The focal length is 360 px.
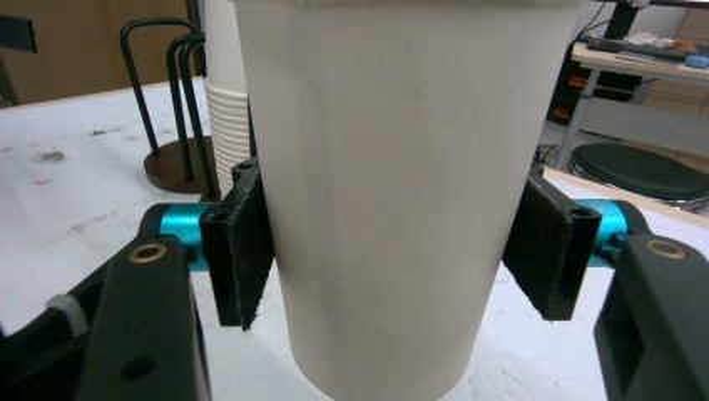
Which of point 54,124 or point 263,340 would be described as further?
point 54,124

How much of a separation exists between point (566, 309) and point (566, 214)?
22mm

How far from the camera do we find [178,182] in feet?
1.03

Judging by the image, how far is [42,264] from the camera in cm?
23.6

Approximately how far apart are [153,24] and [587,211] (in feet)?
1.21

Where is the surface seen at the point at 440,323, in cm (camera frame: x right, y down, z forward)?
(2.0, 2.8, 8.3)

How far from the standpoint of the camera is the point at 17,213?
0.920ft

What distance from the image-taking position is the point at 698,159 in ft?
5.13

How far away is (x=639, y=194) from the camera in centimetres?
88.2

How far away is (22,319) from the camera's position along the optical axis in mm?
200

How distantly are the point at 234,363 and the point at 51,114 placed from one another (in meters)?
0.46

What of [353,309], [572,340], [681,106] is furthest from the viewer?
[681,106]

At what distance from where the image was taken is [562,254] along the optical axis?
7.4 cm

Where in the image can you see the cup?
[402, 184]

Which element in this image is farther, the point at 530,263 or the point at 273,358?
the point at 273,358

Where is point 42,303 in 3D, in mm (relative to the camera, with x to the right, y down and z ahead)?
(-181, 60, 210)

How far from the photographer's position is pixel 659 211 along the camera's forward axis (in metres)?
0.34

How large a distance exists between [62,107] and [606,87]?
253.9cm
